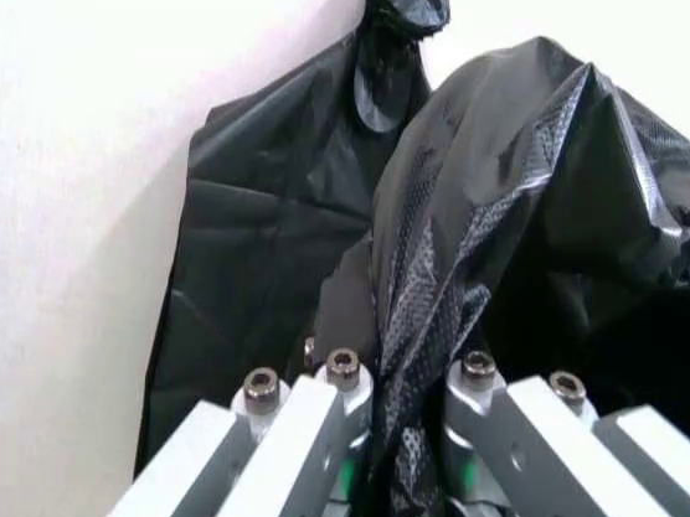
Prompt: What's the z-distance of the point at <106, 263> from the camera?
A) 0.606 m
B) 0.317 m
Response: B

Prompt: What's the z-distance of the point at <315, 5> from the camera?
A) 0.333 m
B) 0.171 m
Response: A

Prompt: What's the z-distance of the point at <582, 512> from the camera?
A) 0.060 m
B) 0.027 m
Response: A

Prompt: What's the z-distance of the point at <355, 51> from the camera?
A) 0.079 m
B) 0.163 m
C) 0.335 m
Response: C

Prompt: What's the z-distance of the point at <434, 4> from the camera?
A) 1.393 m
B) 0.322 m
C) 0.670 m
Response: B

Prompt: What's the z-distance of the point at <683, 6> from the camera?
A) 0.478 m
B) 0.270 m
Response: A

